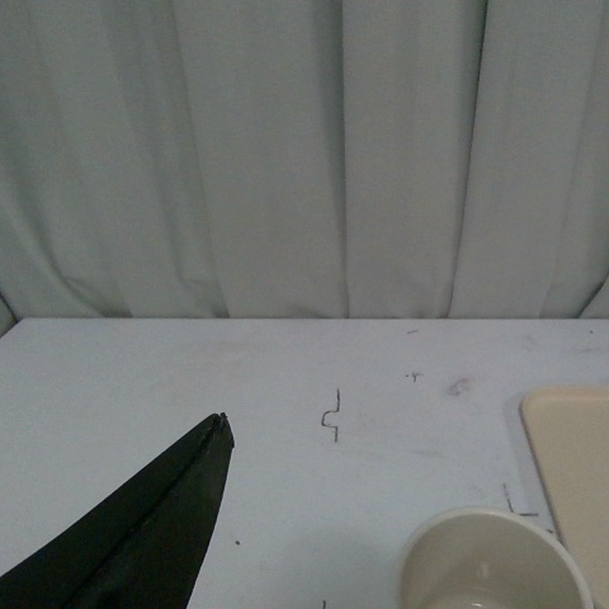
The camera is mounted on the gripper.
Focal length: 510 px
(1) Move the end effector until it points at the cream mug at x=490, y=563 — how far in each direction, sideways and vertical? Answer in a sentence.
Solution: Move the gripper 0.057 meters right and 0.214 meters down.
(2) What forward advance puts the fingertips level with the cream mug at x=490, y=563? Tell me briefly.
Solution: Roughly 0.110 meters.
